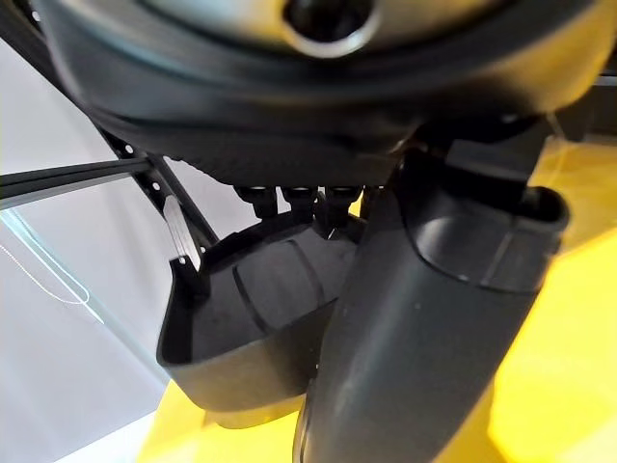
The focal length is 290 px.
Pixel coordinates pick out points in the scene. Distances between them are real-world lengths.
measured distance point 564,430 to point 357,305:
8.6 centimeters.
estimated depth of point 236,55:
4.5 centimeters.
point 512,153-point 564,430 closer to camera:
Point 512,153.
